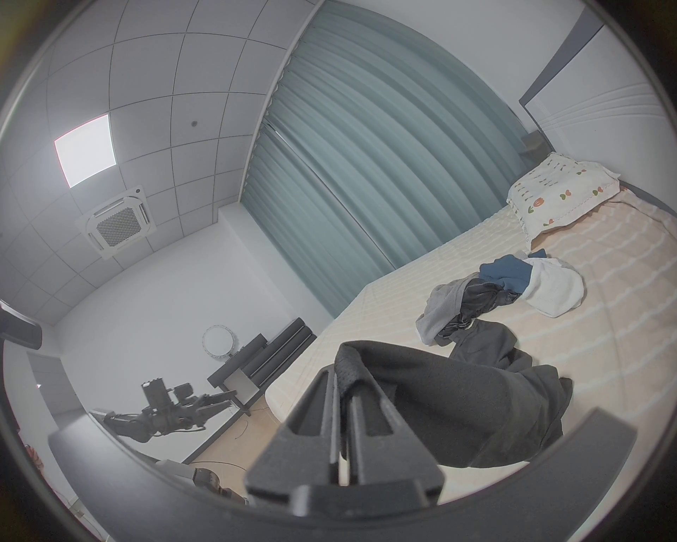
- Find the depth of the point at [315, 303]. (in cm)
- 312.1 cm.
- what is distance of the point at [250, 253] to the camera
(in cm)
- 285.0 cm.
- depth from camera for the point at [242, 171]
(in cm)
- 250.5 cm.
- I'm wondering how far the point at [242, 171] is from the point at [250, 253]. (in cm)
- 135.6 cm.
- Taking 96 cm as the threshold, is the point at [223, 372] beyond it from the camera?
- Yes.
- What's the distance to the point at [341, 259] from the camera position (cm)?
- 235.3 cm.
